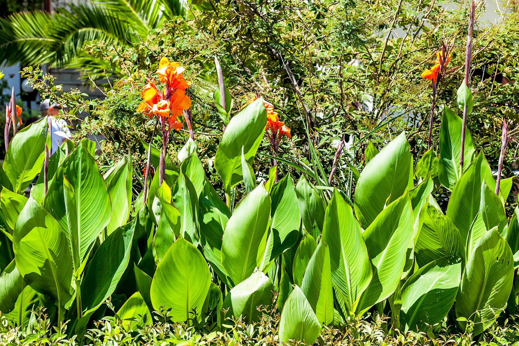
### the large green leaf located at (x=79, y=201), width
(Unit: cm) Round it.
about 23 cm

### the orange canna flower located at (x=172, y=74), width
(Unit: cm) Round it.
about 9 cm

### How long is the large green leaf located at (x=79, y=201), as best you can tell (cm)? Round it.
about 42 cm

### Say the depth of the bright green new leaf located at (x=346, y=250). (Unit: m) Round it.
about 2.24 m

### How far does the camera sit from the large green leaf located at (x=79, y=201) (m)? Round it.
about 2.34 m

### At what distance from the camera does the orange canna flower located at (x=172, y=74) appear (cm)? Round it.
about 235 cm

